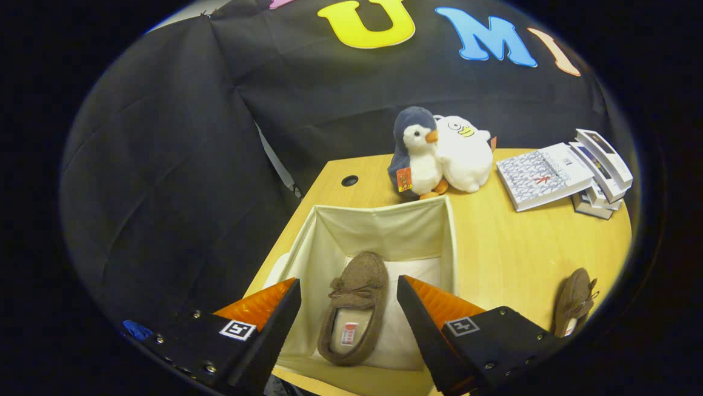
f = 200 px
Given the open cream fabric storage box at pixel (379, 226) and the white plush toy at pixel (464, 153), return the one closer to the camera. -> Looks like the open cream fabric storage box.
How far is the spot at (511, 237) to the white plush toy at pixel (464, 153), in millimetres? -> ~216 mm
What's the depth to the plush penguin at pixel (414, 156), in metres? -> 0.39 m from the camera.
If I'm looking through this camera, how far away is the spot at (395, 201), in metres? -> 0.48 m, roughly.
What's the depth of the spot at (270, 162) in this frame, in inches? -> About 34 in from the camera.
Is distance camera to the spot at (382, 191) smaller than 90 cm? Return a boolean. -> True
